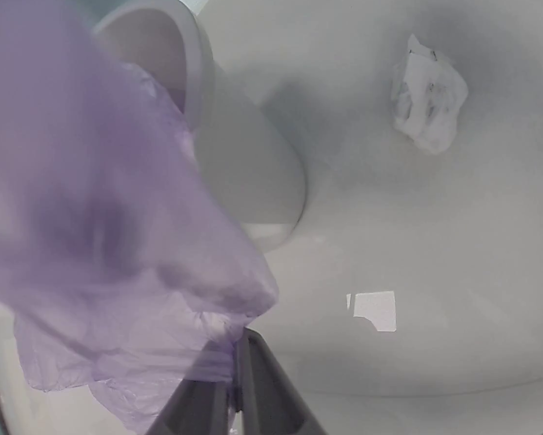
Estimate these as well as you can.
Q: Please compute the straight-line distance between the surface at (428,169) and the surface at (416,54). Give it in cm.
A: Around 12.9 centimetres
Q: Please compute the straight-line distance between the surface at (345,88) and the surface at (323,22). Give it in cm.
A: Around 12.3 centimetres
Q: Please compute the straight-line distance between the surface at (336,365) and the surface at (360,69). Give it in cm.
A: Around 37.3 centimetres
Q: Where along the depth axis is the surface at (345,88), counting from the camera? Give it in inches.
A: Around 12.0 inches
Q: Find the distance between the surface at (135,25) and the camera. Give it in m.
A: Around 0.142 metres
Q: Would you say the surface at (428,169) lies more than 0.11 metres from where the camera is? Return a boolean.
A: True
